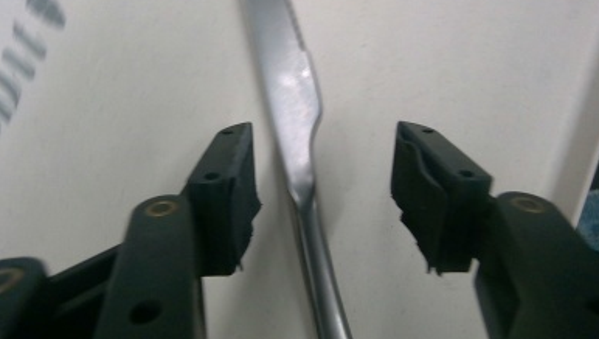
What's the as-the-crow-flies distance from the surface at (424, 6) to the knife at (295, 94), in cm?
6.7 cm

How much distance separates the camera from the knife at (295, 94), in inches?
5.1 in

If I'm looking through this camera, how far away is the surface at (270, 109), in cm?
12.7 cm

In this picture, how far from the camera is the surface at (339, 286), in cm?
13.0 cm

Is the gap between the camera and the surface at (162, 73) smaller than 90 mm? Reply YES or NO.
NO

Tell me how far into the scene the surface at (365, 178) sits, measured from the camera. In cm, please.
13.3 cm

